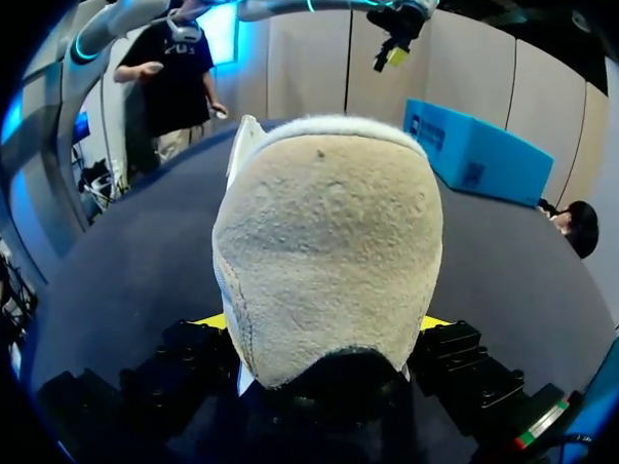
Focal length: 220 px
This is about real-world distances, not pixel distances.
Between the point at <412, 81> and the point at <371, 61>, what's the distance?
Approx. 39.6 cm
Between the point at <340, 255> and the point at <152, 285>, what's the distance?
Approx. 20.2 cm
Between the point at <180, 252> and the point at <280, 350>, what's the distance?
Approx. 19.8 cm
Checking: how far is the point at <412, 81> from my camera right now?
Approx. 127.1 cm
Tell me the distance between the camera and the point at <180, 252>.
Approx. 20.1 cm
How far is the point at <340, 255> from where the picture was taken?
Approx. 4.8 cm
